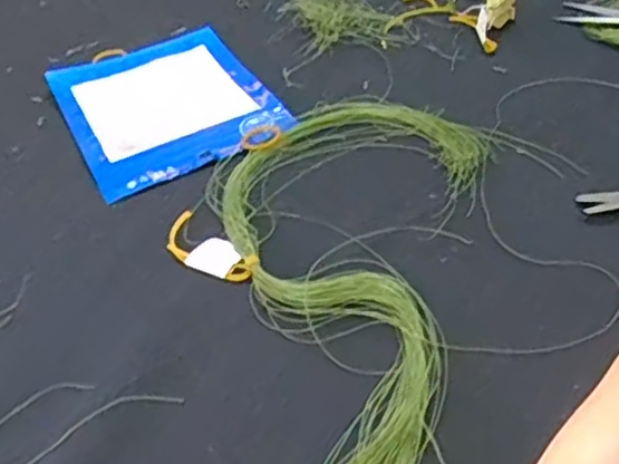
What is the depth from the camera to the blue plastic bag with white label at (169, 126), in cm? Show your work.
Opposite edges: (78, 150), (258, 78)
Actual size parallel to the image plane: about 10.6 cm
Size in pixels = sqrt((258 - 78)^2 + (150 - 78)^2) = 194 px
Focal length: about 760 px
Depth = focal length * actual size / size in pixels = 760 * 10.6 / 194 = 41.5 cm
